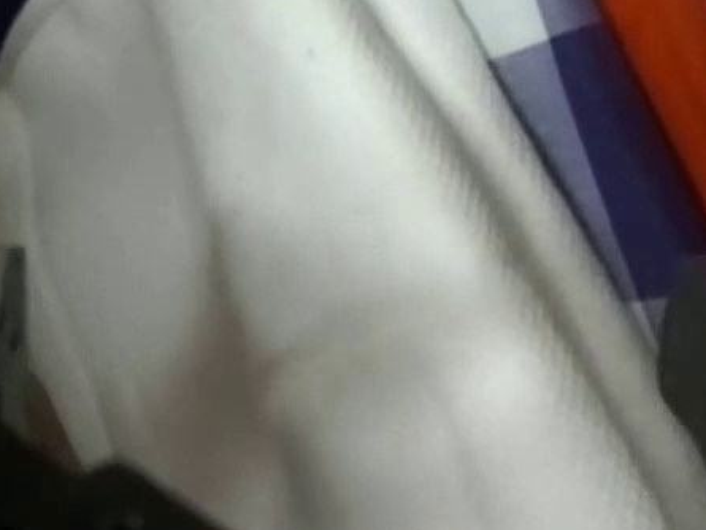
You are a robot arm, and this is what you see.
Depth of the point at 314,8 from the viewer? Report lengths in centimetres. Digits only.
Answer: 19.2
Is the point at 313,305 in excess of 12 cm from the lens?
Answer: Yes
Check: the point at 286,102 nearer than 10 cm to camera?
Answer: No
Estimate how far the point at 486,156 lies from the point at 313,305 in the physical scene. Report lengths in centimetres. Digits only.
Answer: 3.6
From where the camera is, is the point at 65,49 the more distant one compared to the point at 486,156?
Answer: Yes
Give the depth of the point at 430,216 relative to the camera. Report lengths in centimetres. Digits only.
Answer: 18.3
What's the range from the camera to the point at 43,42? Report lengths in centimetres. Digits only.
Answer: 24.4
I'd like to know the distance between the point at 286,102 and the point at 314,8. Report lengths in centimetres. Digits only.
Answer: 1.6
